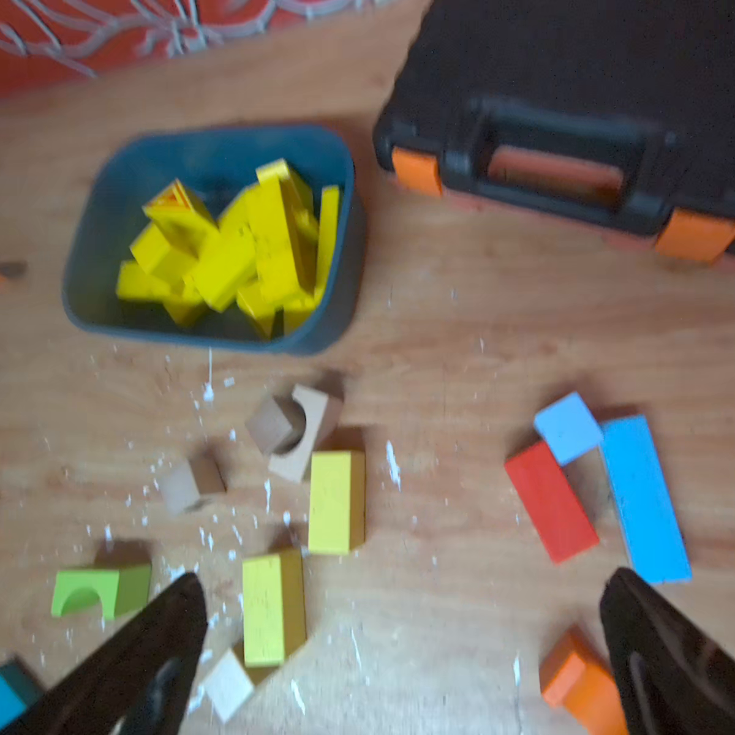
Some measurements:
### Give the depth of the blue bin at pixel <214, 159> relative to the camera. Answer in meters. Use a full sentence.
The depth of the blue bin at pixel <214, 159> is 0.362 m.

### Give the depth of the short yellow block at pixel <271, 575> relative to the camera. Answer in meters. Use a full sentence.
The depth of the short yellow block at pixel <271, 575> is 0.275 m.

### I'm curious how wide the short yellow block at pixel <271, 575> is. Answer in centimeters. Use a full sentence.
In reality, the short yellow block at pixel <271, 575> is 3.9 cm wide.

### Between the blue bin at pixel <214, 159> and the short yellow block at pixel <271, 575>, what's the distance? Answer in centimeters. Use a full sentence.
The Euclidean distance from the blue bin at pixel <214, 159> to the short yellow block at pixel <271, 575> measures 32.1 cm.

